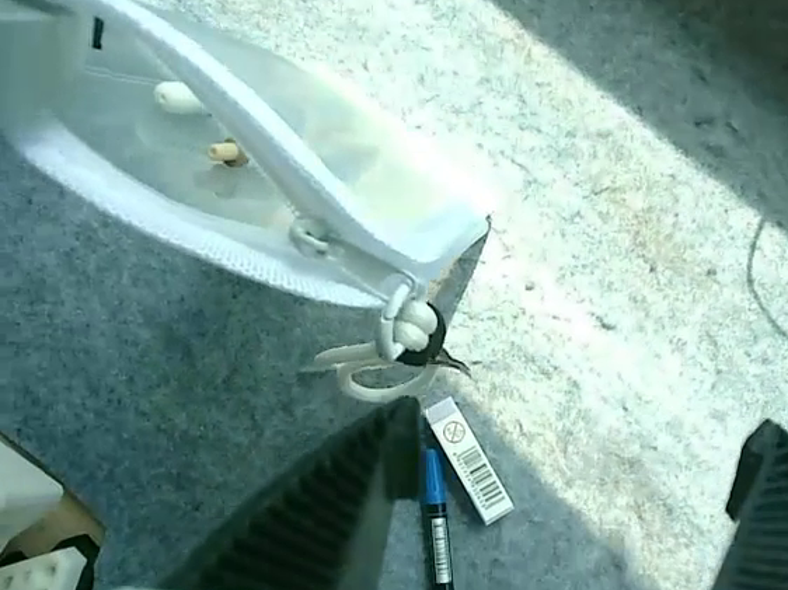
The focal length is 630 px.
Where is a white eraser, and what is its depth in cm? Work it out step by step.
Pixel: (470, 481)
Edge pixels: (436, 403), (501, 518)
Size in pixels = √((501 - 436)² + (518 - 403)²) = 132 px
True size ≈ 5.9 cm
Distance from the camera = focal length · true size / size in pixels = 630 · 5.9 / 132 = 28.2 cm
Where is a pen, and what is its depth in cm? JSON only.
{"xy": [436, 526], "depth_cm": 28.7}
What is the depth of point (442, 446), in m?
0.29
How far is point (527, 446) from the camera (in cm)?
30.7
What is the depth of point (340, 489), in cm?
9.9
